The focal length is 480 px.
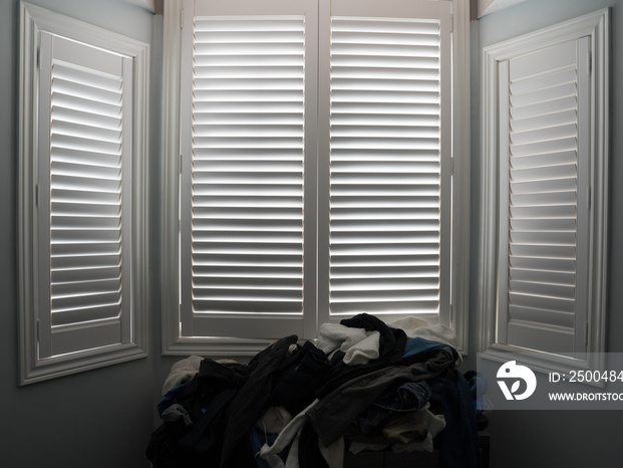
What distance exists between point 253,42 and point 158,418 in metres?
1.77

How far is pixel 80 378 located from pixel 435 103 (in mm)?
1900

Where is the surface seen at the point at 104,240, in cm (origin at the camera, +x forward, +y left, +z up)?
(204, 86, -3)

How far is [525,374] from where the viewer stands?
198 cm

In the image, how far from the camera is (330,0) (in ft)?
7.19

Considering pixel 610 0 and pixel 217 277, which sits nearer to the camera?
pixel 610 0

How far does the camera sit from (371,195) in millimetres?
2184

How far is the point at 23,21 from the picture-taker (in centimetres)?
172

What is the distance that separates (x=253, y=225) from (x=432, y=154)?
0.87 metres

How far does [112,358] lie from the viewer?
205 cm

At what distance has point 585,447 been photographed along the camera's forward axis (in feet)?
5.84

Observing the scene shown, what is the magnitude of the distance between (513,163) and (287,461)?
1.49 m

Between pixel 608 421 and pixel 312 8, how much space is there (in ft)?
6.68

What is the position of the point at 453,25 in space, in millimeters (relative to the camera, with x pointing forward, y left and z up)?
(2195, -647, 946)

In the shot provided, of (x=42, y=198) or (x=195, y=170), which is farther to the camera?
(x=195, y=170)

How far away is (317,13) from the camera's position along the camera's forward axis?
7.18ft

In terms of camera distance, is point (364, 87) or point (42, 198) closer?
point (42, 198)

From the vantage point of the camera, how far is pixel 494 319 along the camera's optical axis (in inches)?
83.7

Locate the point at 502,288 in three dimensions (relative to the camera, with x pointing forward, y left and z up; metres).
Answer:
(2.09, -0.83, -0.24)

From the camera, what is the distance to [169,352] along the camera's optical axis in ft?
7.24

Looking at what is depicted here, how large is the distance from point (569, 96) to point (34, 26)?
2.01 metres
